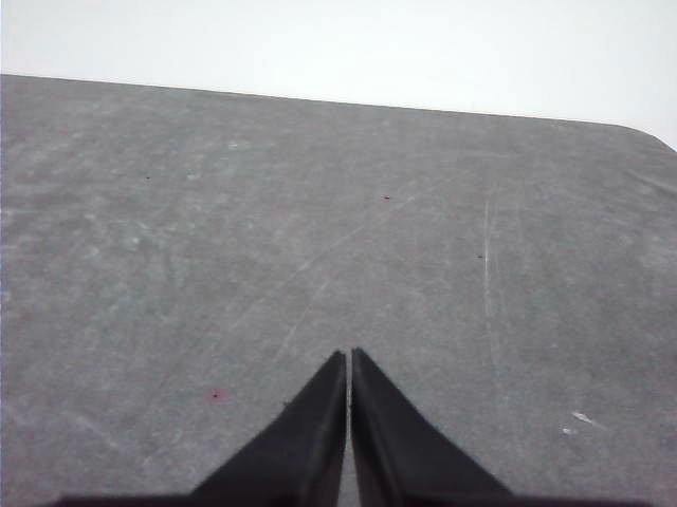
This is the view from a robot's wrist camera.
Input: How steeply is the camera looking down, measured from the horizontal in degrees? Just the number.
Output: 34
